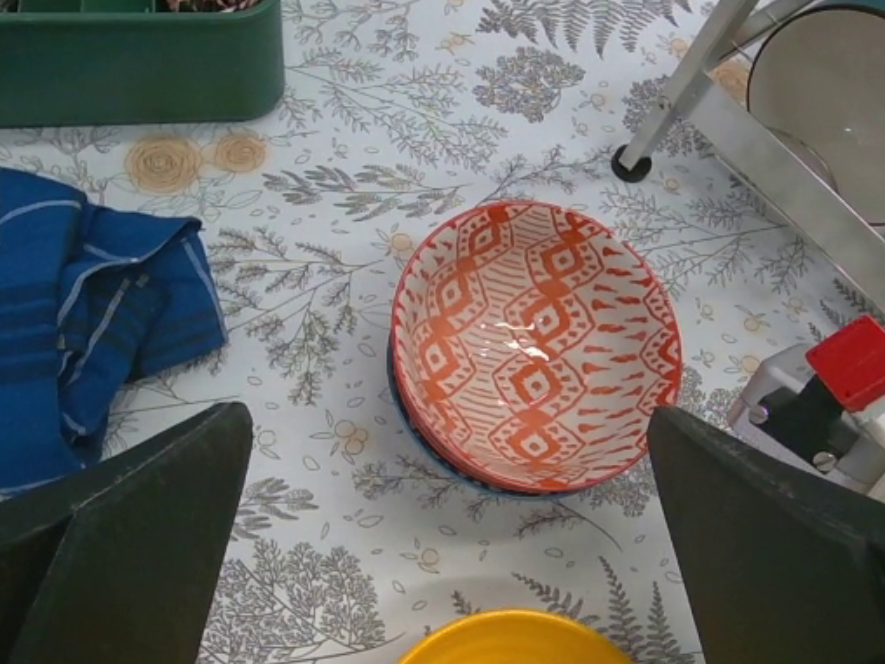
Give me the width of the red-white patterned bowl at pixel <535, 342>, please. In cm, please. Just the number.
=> 12
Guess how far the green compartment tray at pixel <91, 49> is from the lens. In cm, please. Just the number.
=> 31
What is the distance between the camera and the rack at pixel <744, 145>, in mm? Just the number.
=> 350
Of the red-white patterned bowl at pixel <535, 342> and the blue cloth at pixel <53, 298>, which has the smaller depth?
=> blue cloth
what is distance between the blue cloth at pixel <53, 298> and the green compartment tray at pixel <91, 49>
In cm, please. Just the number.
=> 13
